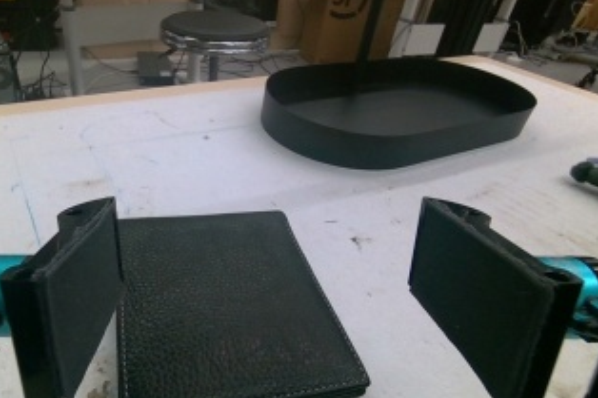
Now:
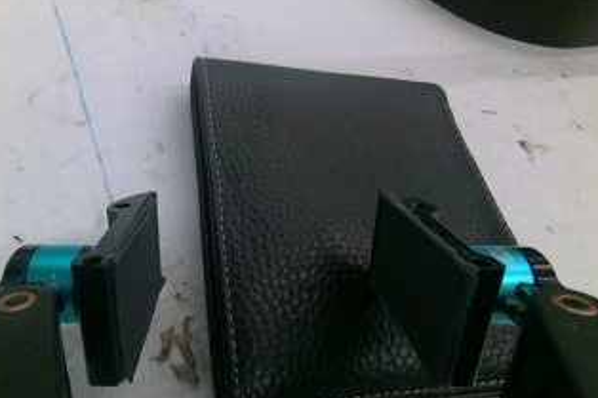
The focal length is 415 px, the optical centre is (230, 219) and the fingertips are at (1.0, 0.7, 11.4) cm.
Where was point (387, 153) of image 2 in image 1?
[243, 260]
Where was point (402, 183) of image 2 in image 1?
[251, 280]
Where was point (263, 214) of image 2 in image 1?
[151, 309]
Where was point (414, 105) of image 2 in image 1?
[261, 227]
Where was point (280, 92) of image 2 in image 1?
[166, 233]
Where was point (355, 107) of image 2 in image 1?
[223, 234]
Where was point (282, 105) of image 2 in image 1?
[167, 241]
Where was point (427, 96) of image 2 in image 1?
[272, 220]
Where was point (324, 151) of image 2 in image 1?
[194, 265]
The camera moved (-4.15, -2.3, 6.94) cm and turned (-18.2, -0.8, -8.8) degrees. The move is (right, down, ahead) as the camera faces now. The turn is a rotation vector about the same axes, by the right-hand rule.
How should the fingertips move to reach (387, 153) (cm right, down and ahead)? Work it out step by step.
Match in image 1: (243, 260)
Lens distortion: small
Without the rotation = (243, 260) rotated by (18.2, 0.8, 8.8) degrees = (253, 129)
Parallax in x = 253 - 387 = -134 px
Pixels from centre = 253 - 230 = 23 px
Depth = (focal length × move right - pixels from centre × move ahead) / parallax = (415 × (-4.15) - 23 × 6.94) / (-134) = (-1722.25 - 159.62) / (-134) = -1881.87 / (-134) = 14.0 cm
Right of the camera = (x - centre x) × depth / focal length = (387 - 230) × 14.0 / 415 = 5.3 cm
Down from the camera = (y - centre y) × depth / focal length = (153 - 219) × 14.0 / 415 = -2.2 cm
From the fingertips = (right, down, depth) - fingertips = (5.3, -2.2, 14.0) - (1.0, 0.7, 11.4) = (4.3, -2.9, 2.6) cm
Between the fingers? no
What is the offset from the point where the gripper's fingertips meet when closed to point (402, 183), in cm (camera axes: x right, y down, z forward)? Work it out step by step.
Match in image 1: (251, 280)
Lens distortion: small
Without the rotation = (251, 280) rotated by (18.2, 0.8, 8.8) degrees = (258, 151)
Parallax in x = 258 - 402 = -144 px
Pixels from centre = 258 - 230 = 28 px
Depth = (focal length × move right - pixels from centre × move ahead) / parallax = (415 × (-4.15) - 28 × 6.94) / (-144) = (-1722.25 - 194.32) / (-144) = -1916.57 / (-144) = 13.3 cm
Right of the camera = (x - centre x) × depth / focal length = (402 - 230) × 13.3 / 415 = 5.5 cm
Down from the camera = (y - centre y) × depth / focal length = (183 - 219) × 13.3 / 415 = -1.2 cm
From the fingertips = (right, down, depth) - fingertips = (5.5, -1.2, 13.3) - (1.0, 0.7, 11.4) = (4.5, -1.9, 1.9) cm
Between the fingers? no
